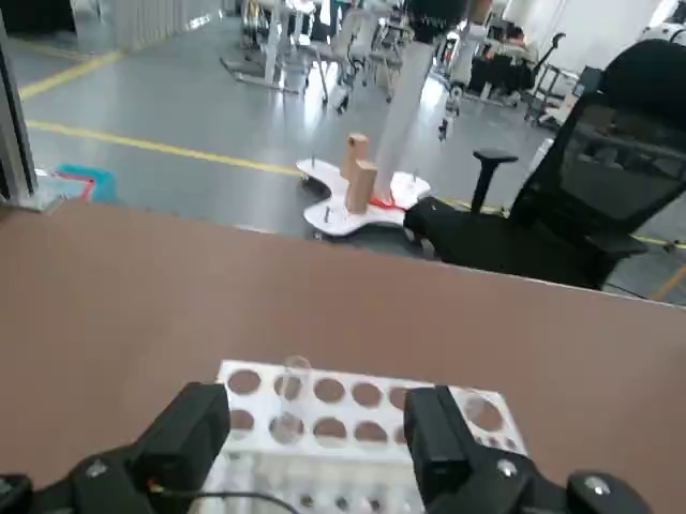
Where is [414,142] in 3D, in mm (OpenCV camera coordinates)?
(633, -1108, 3870)

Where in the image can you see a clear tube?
(292, 394)

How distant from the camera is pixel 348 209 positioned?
2097mm

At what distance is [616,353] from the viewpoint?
1.883 ft

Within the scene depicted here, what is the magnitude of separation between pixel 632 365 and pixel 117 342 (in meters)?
0.640

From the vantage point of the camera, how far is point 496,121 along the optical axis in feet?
17.688

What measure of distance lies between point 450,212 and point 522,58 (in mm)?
5622

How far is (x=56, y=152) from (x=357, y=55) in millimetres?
1682

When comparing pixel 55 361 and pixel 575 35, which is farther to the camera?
pixel 575 35

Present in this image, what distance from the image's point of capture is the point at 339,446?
26.8 cm

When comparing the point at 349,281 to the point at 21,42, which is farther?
the point at 21,42

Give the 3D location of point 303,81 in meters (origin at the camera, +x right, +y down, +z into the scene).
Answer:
(-0.471, -1.992, 4.579)

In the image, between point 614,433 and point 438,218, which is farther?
point 438,218

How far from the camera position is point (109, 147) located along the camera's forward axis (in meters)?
2.401

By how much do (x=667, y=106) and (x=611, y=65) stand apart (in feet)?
0.748

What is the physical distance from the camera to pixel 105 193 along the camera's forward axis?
1.839 meters

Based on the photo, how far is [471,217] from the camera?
5.238 ft

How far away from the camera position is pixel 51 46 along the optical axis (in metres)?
3.656
